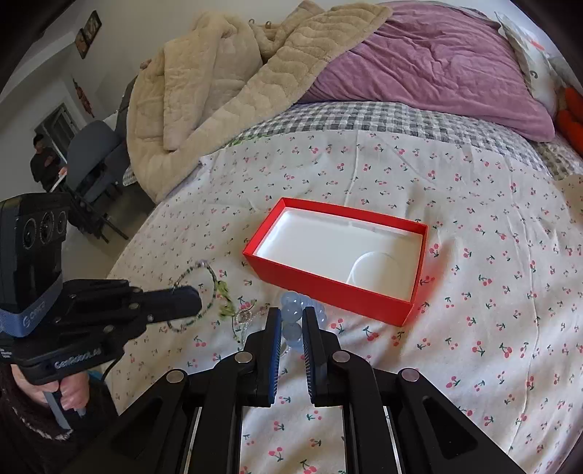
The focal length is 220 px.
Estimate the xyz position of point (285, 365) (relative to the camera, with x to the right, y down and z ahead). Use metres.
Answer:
(-0.007, 0.111, 0.211)

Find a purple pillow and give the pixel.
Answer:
(437, 61)

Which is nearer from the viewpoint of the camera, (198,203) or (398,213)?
(398,213)

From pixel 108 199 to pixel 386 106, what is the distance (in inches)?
114.11

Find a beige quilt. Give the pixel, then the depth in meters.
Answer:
(218, 80), 0.586 meters

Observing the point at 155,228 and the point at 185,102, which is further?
the point at 185,102

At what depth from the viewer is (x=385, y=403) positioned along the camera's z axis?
0.209ft

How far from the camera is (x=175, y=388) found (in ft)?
0.195

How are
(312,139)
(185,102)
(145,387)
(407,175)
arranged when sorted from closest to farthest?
(145,387) < (407,175) < (312,139) < (185,102)

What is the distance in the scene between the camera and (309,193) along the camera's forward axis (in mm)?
340

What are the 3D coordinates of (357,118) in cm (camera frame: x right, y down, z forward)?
(13.2, -28.1, 38.0)

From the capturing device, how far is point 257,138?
17.74 inches

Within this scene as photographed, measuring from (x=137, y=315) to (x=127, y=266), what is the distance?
414mm

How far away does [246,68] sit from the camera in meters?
0.629

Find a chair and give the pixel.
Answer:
(95, 153)

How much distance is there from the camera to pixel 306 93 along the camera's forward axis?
517 mm

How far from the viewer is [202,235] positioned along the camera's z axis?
0.364 meters

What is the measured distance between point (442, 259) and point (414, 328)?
0.307ft

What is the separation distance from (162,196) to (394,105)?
70.0 centimetres

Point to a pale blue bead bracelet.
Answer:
(293, 308)

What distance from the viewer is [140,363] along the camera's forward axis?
249 mm
